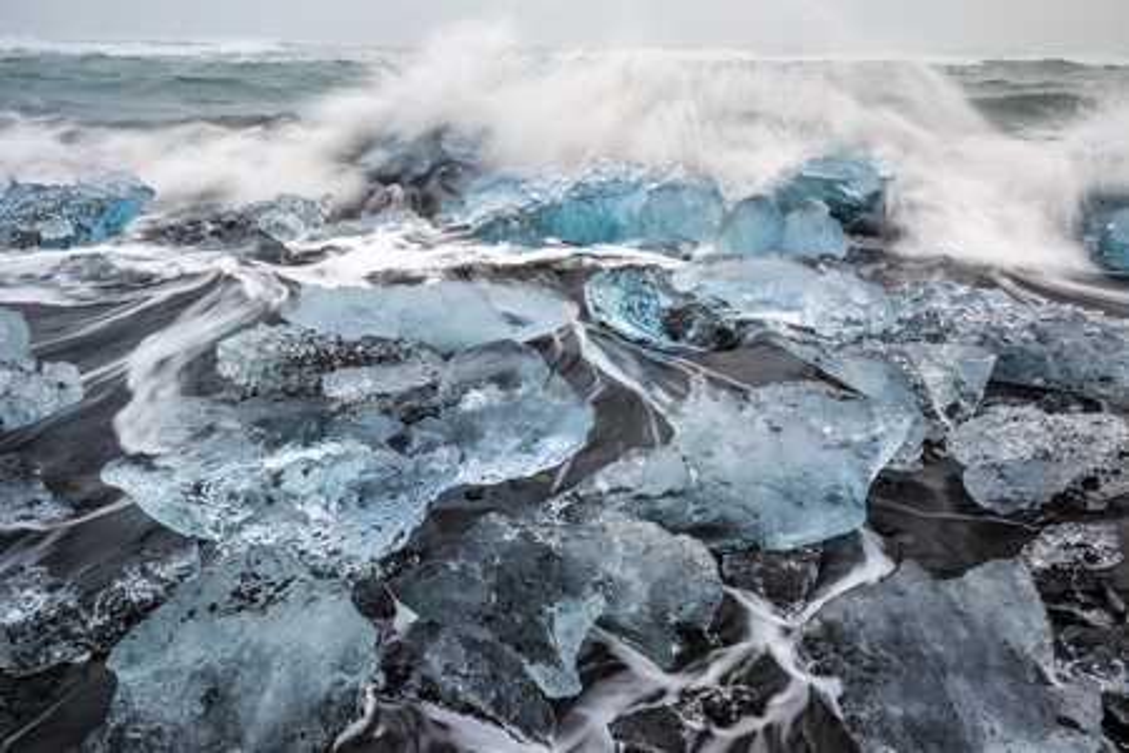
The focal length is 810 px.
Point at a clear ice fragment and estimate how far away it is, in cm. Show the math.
Position in the image: (758, 465)
Opposite edges: (583, 495), (901, 443)
Size in pixels = √((901 − 583)² + (495 − 443)²) = 322 px
True size ≈ 59.5 cm
Depth = focal length × true size / size in pixels = 810 × 59.5 / 322 = 149.7 cm
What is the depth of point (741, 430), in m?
1.551
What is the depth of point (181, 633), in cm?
113.7
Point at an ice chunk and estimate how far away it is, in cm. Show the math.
Position in the image: (355, 450)
Opposite edges: (114, 485), (585, 405)
Size in pixels = √((585 − 114)² + (485 − 405)²) = 478 px
True size ≈ 88.8 cm
Depth = focal length × true size / size in pixels = 810 × 88.8 / 478 = 150.5 cm
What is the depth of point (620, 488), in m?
1.500
